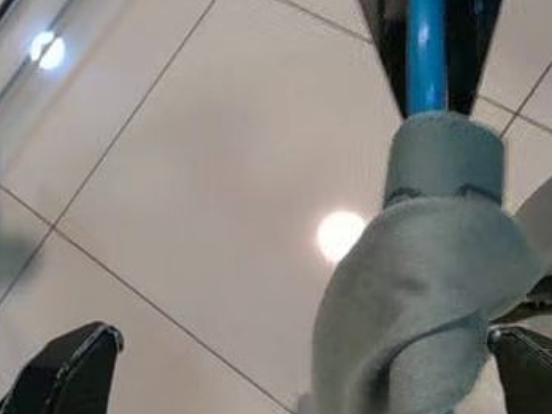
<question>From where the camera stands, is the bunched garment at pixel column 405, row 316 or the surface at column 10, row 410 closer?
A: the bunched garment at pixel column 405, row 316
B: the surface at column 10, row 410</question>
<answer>B</answer>
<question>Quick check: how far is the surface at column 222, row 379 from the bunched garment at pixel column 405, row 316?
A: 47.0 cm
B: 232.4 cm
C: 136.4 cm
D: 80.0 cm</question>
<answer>D</answer>
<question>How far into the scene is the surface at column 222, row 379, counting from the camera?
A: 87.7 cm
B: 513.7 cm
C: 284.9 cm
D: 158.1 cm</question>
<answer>A</answer>
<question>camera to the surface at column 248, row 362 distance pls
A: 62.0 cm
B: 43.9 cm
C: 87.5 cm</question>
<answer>C</answer>
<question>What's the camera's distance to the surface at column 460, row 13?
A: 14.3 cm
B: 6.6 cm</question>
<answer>A</answer>
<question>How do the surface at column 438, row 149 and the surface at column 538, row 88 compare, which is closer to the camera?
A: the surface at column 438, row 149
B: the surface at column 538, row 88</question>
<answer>A</answer>
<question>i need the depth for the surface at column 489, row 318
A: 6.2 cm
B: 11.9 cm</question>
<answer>B</answer>
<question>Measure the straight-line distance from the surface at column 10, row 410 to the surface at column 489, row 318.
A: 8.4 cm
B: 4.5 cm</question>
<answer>A</answer>
